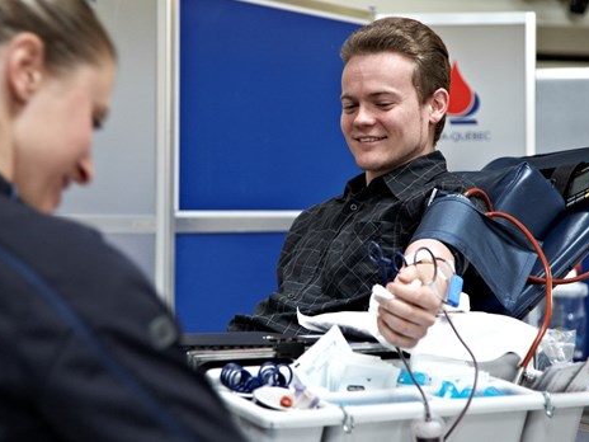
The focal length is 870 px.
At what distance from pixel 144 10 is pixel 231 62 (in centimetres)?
42

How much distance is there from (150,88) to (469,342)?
2.24m

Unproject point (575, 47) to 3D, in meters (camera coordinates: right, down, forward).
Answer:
(2.12, -1.31, 6.67)

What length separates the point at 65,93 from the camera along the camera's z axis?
74 cm

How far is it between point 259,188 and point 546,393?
245cm

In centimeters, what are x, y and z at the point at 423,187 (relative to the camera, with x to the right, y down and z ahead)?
(28, -7, 189)

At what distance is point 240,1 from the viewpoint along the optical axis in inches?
140

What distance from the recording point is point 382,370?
50.4 inches

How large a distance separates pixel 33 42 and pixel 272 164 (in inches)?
118

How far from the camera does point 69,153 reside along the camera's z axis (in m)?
0.75

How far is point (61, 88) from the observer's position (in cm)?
74

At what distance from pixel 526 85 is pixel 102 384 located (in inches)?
151

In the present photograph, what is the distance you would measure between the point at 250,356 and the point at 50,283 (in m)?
0.81

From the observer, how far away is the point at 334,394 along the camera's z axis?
1202mm

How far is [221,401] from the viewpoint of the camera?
2.26 ft

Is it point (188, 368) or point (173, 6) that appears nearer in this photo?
point (188, 368)

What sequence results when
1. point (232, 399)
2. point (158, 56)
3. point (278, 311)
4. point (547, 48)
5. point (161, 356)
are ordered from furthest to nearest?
point (547, 48) > point (158, 56) > point (278, 311) > point (232, 399) > point (161, 356)

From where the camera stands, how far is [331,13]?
3878 mm

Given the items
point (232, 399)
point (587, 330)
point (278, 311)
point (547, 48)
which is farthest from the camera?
point (547, 48)

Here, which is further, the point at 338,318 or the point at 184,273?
the point at 184,273

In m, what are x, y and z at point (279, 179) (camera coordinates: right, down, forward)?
(-0.06, -0.18, 3.73)

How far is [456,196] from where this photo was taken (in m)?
1.69

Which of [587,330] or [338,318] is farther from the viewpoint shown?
[587,330]
